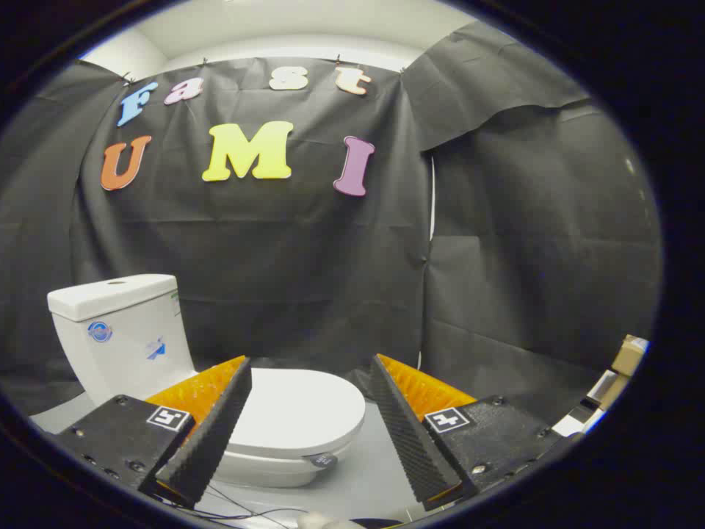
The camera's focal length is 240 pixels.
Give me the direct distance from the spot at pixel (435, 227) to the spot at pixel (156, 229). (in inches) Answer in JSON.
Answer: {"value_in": 40.0}
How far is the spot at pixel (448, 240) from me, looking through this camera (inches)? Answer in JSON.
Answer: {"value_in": 29.6}
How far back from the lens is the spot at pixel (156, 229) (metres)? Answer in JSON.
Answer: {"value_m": 0.627}
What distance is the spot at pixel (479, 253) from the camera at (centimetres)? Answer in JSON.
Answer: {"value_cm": 64.1}
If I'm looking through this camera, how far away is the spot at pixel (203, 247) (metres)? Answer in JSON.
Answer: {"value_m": 0.721}
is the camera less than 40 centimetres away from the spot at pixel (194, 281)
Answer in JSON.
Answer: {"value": false}
